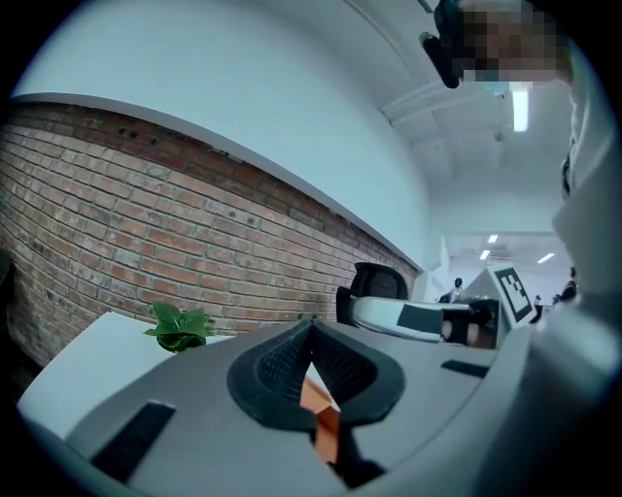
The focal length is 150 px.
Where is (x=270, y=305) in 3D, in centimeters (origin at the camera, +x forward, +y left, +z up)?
(69.7, 20.6, -29.1)

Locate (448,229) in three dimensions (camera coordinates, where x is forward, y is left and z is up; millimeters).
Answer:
(1953, -2319, 309)

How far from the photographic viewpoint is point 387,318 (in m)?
0.103

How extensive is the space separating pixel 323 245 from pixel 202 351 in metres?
0.850

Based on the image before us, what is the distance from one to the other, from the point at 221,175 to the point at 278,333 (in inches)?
27.32

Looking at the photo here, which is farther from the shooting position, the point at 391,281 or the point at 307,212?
the point at 307,212

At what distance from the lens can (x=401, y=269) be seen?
1716mm

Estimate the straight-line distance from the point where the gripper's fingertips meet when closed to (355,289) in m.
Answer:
0.584

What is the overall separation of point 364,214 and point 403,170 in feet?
3.640

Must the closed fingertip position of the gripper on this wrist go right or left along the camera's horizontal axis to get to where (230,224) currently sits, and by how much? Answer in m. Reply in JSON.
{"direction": "left", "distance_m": 0.354}

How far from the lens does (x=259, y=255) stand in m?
0.662

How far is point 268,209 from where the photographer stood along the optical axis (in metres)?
0.680

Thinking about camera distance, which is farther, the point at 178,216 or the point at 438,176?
the point at 438,176

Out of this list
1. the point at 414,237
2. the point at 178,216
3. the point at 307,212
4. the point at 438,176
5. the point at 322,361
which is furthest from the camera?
the point at 438,176

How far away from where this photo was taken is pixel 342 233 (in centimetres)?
99.6

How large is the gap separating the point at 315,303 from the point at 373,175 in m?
1.011

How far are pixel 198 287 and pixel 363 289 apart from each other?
70.3cm

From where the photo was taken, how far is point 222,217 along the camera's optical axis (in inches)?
21.96

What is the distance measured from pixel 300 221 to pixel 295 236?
0.283ft

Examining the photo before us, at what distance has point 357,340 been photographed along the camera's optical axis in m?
0.076

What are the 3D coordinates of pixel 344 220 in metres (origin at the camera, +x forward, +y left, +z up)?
(1.002, -0.229, 0.188)

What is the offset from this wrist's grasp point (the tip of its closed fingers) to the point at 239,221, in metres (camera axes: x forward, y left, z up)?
(0.492, 0.324, 0.167)

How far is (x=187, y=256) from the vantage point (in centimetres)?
47.8

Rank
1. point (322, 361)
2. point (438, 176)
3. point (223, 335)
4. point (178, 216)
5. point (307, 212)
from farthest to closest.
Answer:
1. point (438, 176)
2. point (307, 212)
3. point (223, 335)
4. point (178, 216)
5. point (322, 361)

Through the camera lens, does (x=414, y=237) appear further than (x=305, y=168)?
Yes

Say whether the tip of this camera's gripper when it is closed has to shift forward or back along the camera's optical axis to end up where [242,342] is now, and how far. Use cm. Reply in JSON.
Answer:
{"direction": "back", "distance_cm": 3.9}

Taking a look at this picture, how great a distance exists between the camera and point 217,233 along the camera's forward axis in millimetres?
549
